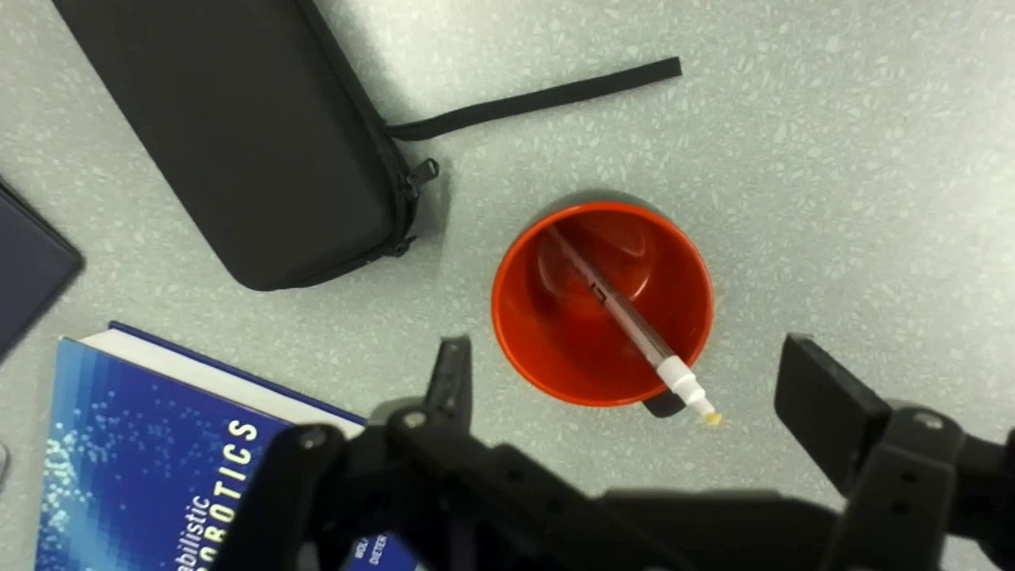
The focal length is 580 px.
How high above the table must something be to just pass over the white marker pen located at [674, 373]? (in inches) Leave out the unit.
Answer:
4.0
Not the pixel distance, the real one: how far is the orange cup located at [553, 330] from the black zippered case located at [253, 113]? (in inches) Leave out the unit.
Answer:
6.8
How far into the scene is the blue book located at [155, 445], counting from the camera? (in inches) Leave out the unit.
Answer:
13.6
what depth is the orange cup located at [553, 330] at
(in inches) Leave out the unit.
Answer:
11.6
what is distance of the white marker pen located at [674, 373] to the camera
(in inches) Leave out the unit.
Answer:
9.0
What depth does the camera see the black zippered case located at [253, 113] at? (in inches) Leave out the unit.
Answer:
10.2
